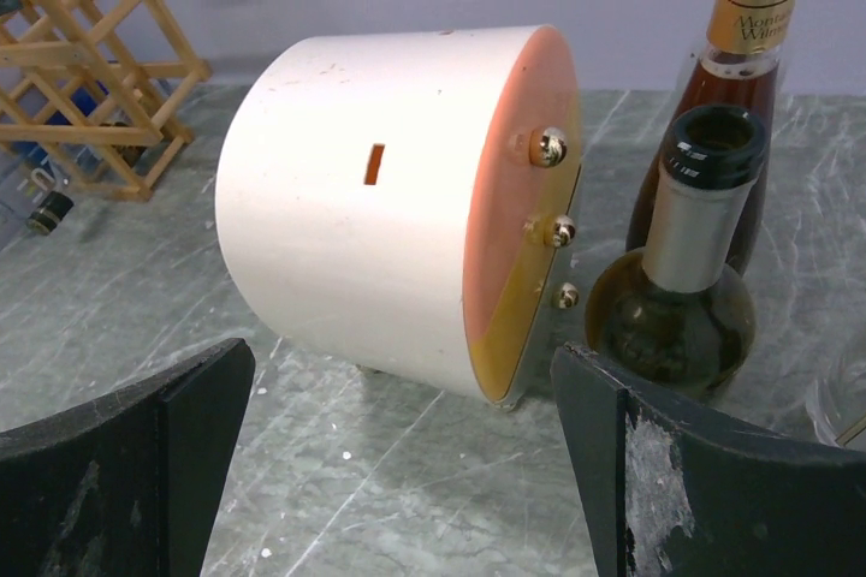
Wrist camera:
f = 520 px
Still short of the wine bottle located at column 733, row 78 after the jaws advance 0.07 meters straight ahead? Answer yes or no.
yes
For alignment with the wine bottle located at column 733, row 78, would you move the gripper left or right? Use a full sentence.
Aligning the TCP with the wine bottle located at column 733, row 78 requires a shift to the right.
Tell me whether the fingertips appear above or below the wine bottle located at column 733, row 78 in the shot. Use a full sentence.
The fingertips appear below the wine bottle located at column 733, row 78 in the shot.
